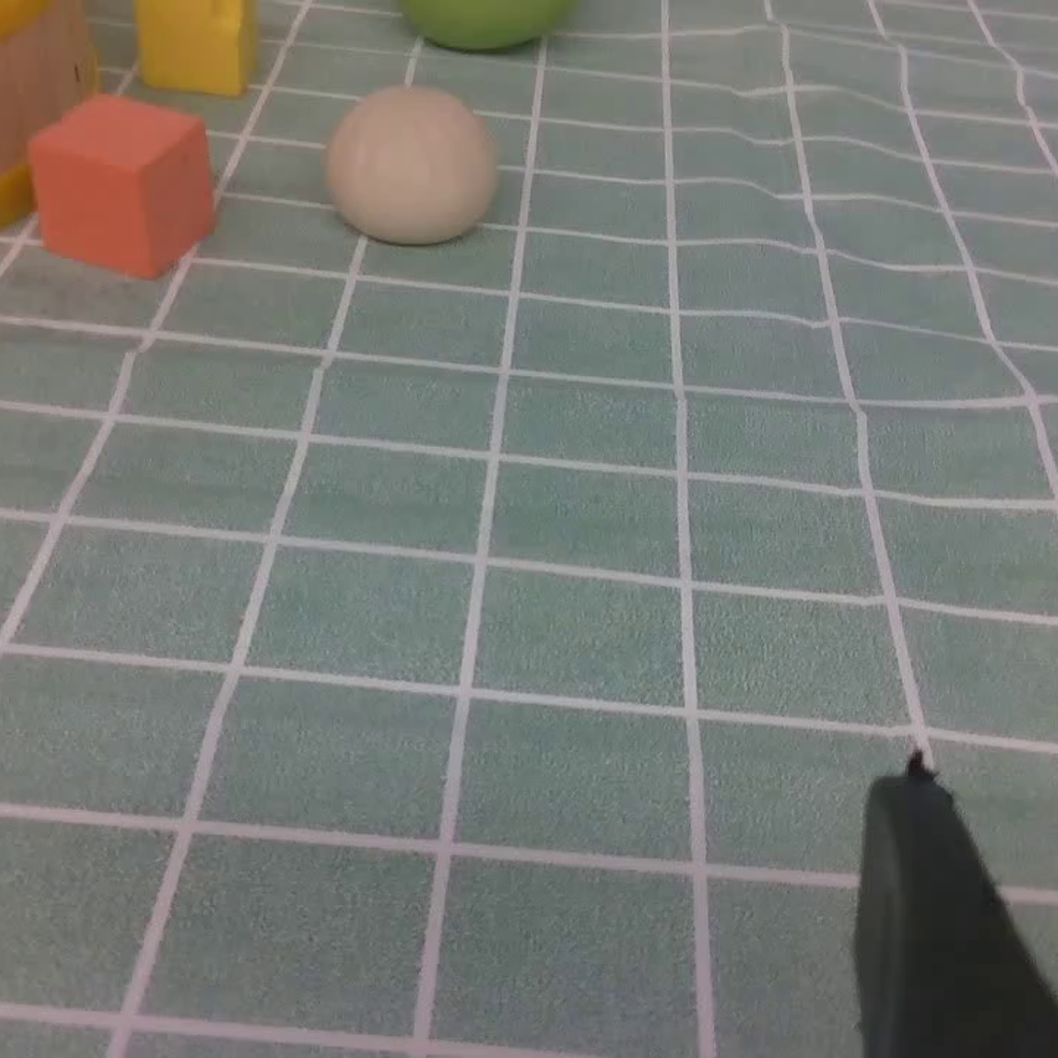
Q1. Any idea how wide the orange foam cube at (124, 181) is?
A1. around 5.2 centimeters

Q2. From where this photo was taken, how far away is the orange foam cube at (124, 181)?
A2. around 37.5 centimeters

